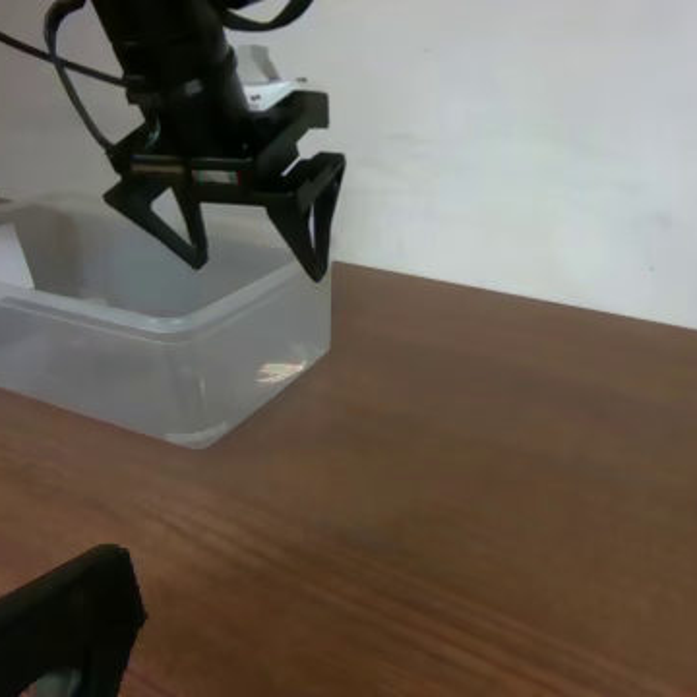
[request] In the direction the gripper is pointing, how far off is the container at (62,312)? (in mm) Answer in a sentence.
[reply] Moving straight along its axis, the tool tip reaches the level of the container at (62,312) after 293 mm.
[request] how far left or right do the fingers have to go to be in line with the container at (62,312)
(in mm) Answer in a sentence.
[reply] The lateral move that lines the hand up with the container at (62,312) is 236 mm left.
